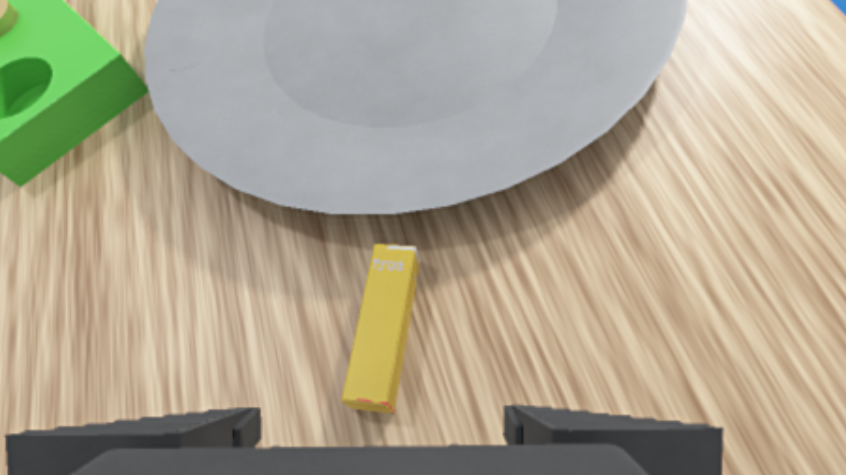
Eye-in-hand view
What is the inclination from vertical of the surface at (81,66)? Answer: Approx. 89°
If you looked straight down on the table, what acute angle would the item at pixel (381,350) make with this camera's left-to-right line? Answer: Approx. 81°
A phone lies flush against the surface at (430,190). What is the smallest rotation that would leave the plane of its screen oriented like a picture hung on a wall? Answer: Approx. 75°
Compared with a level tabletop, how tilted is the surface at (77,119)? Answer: Approx. 90°
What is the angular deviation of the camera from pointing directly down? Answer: Approx. 31°
